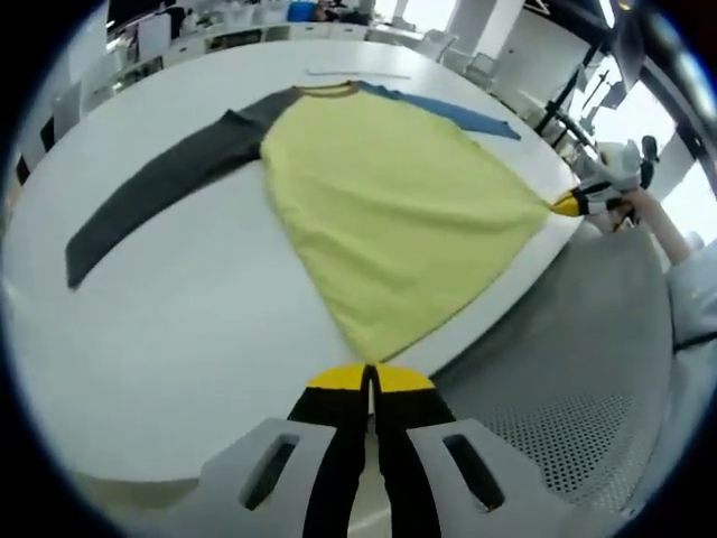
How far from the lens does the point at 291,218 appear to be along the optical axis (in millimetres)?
201

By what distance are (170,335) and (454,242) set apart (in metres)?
0.272

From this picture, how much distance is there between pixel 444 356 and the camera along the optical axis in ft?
0.568

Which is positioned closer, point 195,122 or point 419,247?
point 419,247

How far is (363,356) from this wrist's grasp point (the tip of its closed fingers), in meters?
0.039

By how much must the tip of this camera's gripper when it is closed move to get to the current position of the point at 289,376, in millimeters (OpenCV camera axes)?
(-51, 26, 19)

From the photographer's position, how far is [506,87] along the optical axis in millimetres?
3147

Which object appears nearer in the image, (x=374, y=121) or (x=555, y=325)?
(x=555, y=325)

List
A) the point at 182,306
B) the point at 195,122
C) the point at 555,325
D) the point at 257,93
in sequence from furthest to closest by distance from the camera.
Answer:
the point at 257,93 → the point at 195,122 → the point at 555,325 → the point at 182,306

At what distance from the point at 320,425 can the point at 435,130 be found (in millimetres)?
422

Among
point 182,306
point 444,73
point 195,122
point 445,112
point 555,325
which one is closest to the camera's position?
point 182,306

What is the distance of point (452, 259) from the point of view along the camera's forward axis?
0.221m

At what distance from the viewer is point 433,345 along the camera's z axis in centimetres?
17.6

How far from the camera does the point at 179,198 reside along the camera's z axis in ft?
0.615

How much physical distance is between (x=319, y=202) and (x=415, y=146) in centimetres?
18.0

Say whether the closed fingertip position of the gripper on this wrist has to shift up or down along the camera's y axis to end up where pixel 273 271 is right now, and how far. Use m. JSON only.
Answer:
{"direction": "up", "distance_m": 0.044}

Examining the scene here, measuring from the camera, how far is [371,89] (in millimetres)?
389

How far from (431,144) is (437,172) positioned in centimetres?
7.3

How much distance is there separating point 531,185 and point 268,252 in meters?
0.450

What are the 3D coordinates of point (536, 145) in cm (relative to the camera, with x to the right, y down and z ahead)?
(51.1, -35.9, 52.0)

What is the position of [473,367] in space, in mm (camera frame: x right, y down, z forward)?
(90, 88, 175)

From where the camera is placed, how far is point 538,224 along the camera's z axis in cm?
29.5

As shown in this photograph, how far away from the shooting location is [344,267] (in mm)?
191

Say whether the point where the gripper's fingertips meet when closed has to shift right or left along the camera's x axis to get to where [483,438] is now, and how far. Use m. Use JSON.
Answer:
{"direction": "right", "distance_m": 0.036}

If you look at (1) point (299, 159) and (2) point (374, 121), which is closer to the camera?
(1) point (299, 159)

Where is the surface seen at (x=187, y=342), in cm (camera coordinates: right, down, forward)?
(-13.4, 5.9, 13.3)

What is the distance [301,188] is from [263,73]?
438mm
